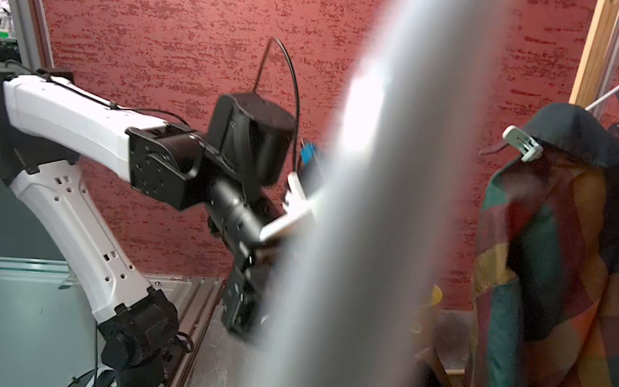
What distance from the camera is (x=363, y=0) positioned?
693 millimetres

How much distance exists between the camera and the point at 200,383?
1.941 feet

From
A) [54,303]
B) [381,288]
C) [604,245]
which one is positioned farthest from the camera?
[54,303]

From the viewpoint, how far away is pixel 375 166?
6.6 cm

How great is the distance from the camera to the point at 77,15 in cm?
73.2

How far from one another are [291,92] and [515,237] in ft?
1.637

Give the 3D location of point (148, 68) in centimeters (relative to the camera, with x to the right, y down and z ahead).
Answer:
(-28.3, -20.4, 74.9)

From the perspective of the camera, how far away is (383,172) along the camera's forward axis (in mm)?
66

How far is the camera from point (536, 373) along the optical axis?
1.314 feet

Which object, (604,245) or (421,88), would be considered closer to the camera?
(421,88)

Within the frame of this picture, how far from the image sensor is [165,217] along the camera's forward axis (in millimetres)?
835

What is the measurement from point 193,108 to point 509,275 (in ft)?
2.076

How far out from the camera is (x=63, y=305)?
763 millimetres

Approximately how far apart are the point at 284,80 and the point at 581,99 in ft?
1.594

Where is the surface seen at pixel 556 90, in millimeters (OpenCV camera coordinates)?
(487, -187, 711)

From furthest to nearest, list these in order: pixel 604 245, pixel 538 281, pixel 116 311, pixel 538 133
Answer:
pixel 116 311
pixel 604 245
pixel 538 281
pixel 538 133

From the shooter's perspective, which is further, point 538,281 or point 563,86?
point 563,86

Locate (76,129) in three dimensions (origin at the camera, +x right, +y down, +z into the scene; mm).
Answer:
(-240, -58, 438)

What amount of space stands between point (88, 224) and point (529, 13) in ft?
2.554

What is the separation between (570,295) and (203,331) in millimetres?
607

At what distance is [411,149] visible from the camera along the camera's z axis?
0.069 metres

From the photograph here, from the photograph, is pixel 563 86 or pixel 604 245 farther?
pixel 563 86

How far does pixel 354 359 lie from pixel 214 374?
62.4 cm
